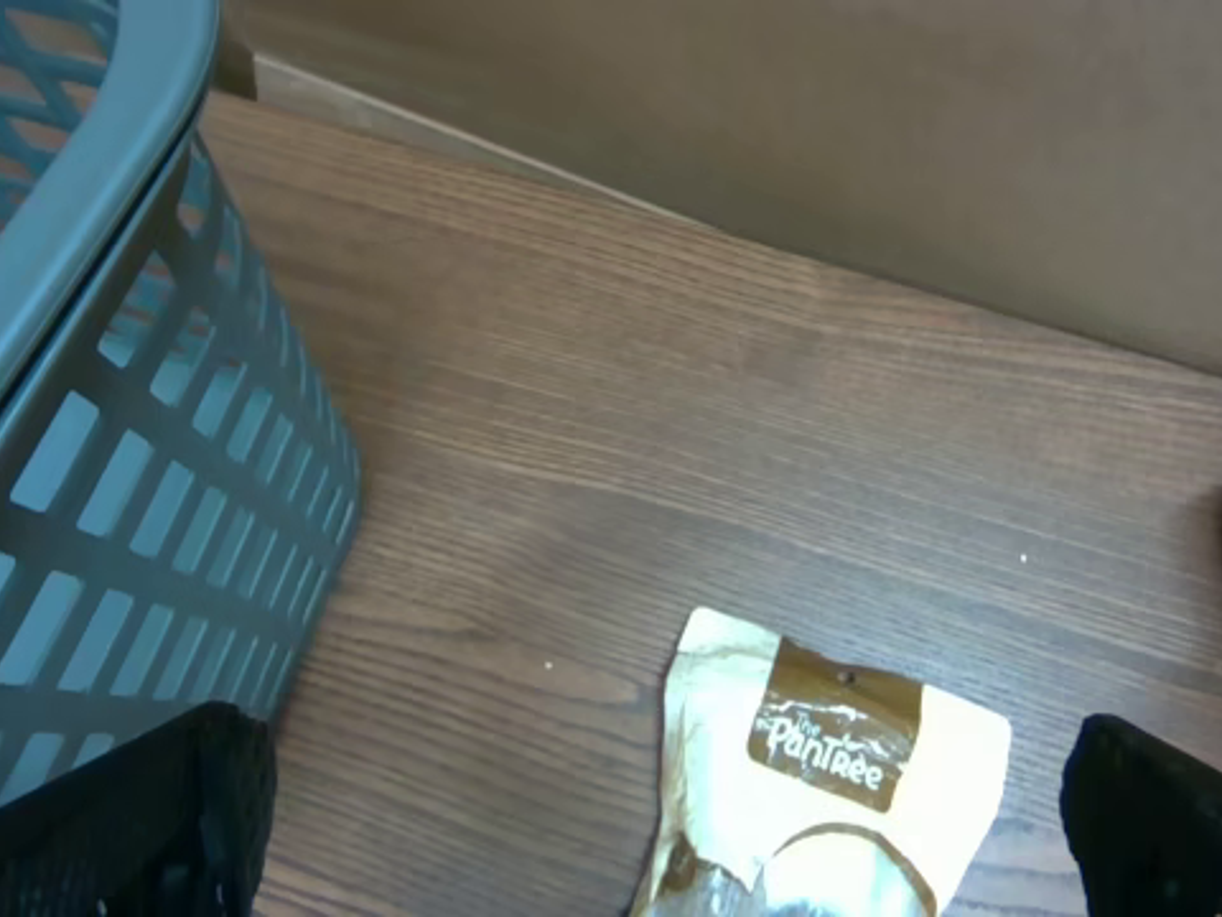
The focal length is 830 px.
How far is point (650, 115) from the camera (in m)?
0.46
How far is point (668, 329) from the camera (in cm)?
45.9
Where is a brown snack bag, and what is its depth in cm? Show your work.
Position in the image: (836, 765)
Opposite edges: (662, 761), (995, 809)
Apparent span = √((995 − 662)² + (809 − 761)²) = 336 px
Physical span ≈ 14.8 cm
Distance from the camera = focal length × physical span / apparent span = 830 × 14.8 / 336 = 36.6 cm
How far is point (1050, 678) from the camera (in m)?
0.39
